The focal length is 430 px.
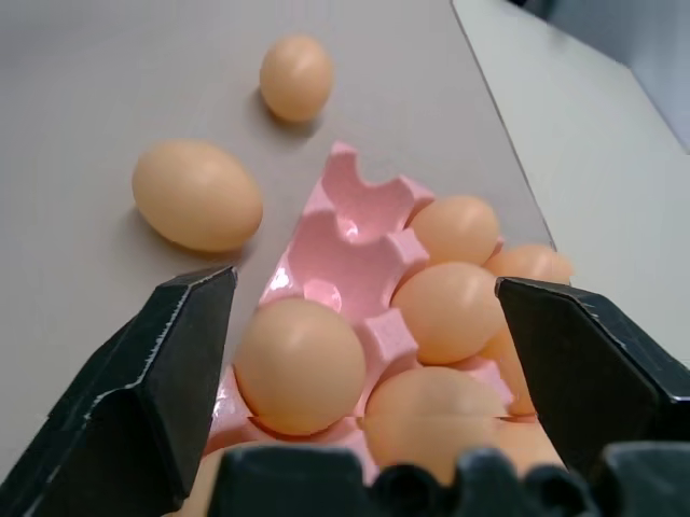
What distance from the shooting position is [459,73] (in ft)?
1.303

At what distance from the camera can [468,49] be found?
0.445 meters

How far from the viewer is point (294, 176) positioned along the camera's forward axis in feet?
0.729

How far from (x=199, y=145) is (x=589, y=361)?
0.143 m

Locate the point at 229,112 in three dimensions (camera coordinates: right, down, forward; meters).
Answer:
(-0.059, -0.077, 0.225)

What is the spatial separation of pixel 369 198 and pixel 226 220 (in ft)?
0.274

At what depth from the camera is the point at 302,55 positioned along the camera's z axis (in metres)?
0.221

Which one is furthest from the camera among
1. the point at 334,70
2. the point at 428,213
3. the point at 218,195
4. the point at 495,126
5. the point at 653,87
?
the point at 653,87

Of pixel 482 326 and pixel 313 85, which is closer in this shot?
pixel 482 326

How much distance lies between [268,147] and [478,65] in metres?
0.306

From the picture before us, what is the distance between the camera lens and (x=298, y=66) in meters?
0.218

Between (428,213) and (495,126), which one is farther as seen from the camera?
(495,126)

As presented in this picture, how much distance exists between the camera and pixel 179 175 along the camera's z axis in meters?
0.151

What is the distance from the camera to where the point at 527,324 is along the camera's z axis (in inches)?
3.46

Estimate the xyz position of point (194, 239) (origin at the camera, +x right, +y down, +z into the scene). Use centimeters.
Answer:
(-5.3, -0.6, 15.4)

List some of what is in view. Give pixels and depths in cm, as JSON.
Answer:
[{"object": "egg", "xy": [300, 365], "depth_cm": 12.1}]

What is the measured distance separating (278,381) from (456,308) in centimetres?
7.6

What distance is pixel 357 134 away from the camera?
26.5cm
